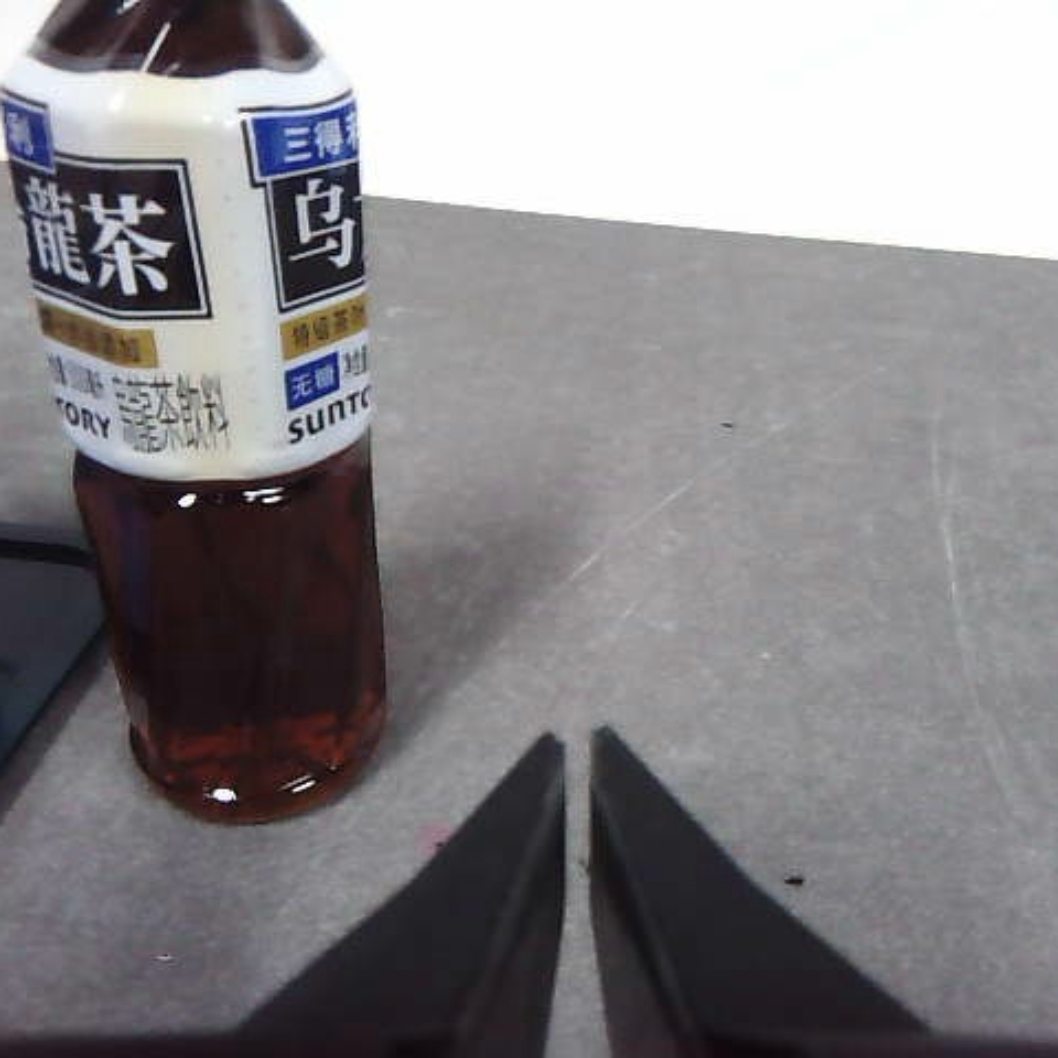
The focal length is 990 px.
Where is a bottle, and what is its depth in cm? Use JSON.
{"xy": [181, 131], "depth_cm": 16.2}
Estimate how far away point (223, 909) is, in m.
0.227
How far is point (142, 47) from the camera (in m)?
0.160
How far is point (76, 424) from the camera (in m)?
0.193
